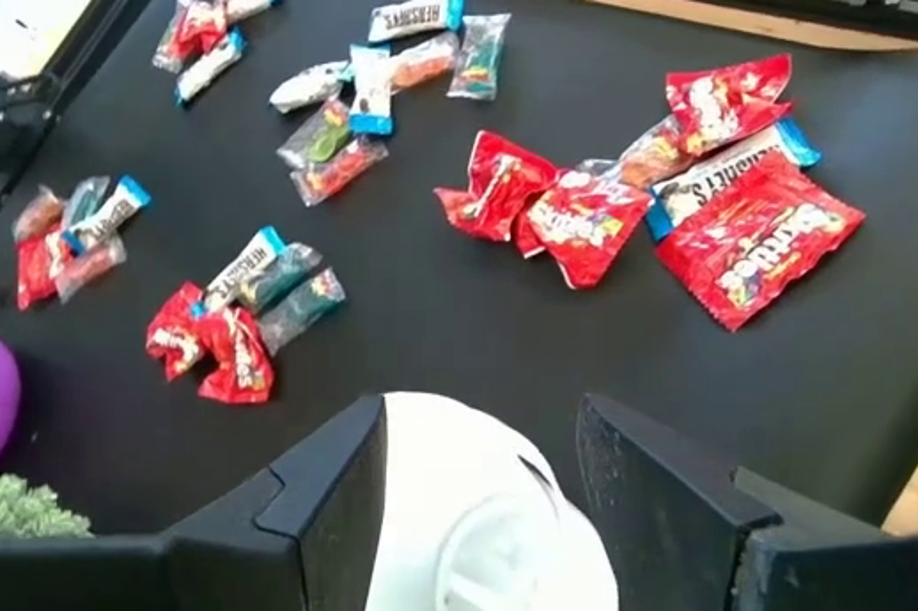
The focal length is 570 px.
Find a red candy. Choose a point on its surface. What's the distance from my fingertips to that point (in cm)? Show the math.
Where the fingertips would meet: pixel (492, 415), depth ≈ 10.9 cm
Red candy: pixel (766, 229), depth ≈ 29.9 cm
Ahead = object depth − fingertip depth = 29.9 − 10.9 = 19.0 cm
Right of the fingertips ≈ 16.3 cm
Down from the fingertips ≈ -6.5 cm
Straight-line distance = √(ahead² + right² + down²) = √(19.0² + 16.3² + (-6.5)²) = 25.9 cm
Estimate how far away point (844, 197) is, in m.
0.298
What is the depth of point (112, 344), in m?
0.504
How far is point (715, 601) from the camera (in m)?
0.063
